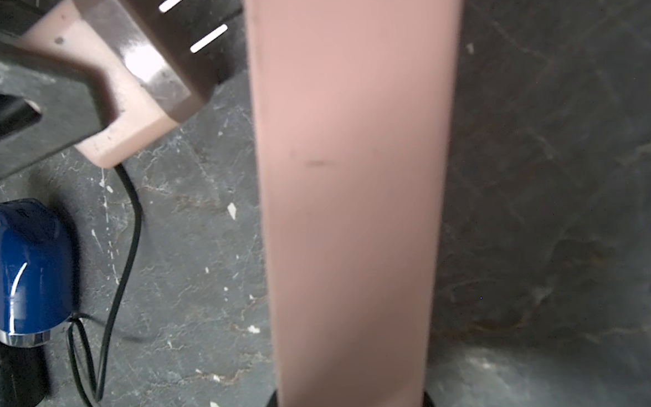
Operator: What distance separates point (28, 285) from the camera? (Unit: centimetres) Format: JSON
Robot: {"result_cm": 20.3}
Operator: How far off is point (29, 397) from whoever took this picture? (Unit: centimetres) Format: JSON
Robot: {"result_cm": 27.3}
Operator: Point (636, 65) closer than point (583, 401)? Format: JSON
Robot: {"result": true}
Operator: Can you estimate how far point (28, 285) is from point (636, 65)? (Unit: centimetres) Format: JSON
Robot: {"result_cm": 26.1}
